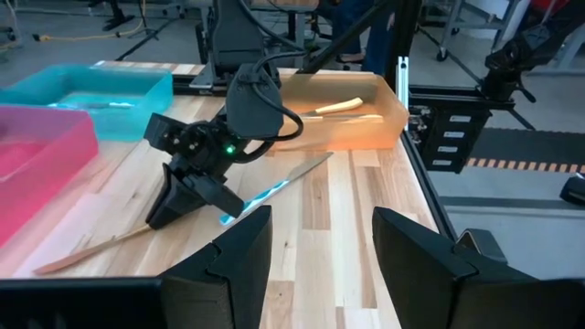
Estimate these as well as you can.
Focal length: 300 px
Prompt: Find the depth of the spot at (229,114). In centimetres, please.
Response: 30.7cm.

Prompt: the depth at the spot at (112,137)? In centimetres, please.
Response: 52.4cm.

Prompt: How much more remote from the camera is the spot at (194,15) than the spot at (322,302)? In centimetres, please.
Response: 407.0cm.

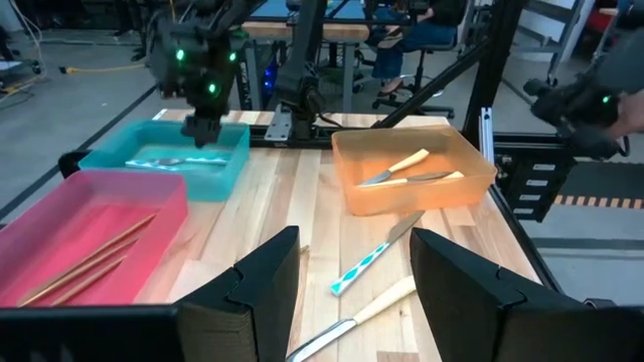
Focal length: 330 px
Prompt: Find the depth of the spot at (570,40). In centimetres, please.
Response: 324.1cm.

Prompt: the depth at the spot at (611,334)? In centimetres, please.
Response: 4.0cm.

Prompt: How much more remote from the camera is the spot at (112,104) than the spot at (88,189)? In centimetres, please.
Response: 241.3cm.

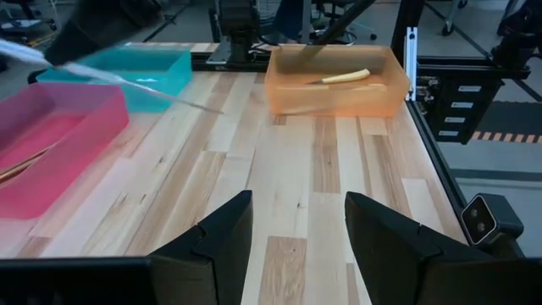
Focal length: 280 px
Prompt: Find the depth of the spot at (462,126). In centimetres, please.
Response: 68.2cm.

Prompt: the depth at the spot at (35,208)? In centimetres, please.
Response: 35.6cm.

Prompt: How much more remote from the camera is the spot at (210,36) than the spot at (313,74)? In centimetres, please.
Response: 256.2cm.

